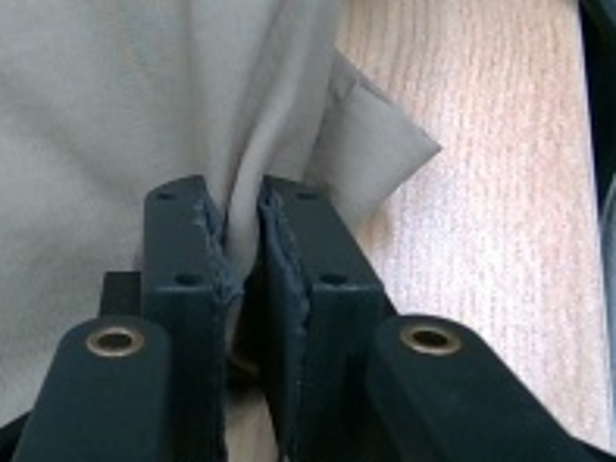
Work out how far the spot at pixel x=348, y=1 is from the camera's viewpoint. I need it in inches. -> That's 5.6 in.
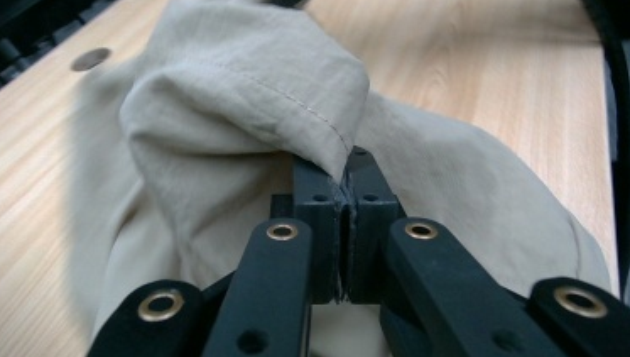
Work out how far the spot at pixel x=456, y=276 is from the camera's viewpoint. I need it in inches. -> That's 2.5 in.
